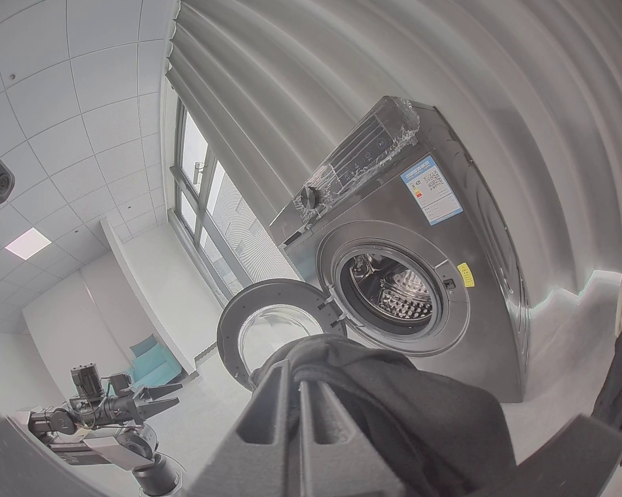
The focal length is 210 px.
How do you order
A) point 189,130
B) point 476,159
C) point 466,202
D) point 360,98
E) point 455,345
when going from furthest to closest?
point 189,130
point 360,98
point 476,159
point 455,345
point 466,202

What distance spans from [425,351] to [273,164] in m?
1.115

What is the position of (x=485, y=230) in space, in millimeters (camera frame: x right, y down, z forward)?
(323, -36, 322)

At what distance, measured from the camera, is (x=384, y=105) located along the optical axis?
1.019 ft

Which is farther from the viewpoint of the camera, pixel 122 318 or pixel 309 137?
pixel 122 318

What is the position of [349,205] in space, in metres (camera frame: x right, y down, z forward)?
(0.087, -0.098, 0.467)

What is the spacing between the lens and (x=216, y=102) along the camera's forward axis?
118.6 centimetres

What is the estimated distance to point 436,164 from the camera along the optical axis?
30.5cm

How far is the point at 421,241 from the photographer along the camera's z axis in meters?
0.393

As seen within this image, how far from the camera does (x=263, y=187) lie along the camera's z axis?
1.274 m

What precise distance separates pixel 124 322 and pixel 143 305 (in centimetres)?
122.0

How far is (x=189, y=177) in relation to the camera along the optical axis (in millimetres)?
2636

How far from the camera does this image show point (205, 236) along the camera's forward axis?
332.1 cm

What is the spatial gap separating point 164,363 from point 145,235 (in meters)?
2.484

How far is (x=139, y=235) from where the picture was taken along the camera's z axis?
10.877ft

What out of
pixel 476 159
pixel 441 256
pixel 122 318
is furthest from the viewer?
pixel 122 318

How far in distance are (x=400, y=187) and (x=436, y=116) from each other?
1.113 ft

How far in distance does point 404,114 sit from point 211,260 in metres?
4.103

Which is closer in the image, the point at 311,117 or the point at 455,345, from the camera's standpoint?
the point at 455,345

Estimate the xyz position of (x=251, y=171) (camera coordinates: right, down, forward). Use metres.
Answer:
(-0.378, -0.504, 1.268)

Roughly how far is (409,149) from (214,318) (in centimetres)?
421.9

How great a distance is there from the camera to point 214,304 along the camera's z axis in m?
3.760
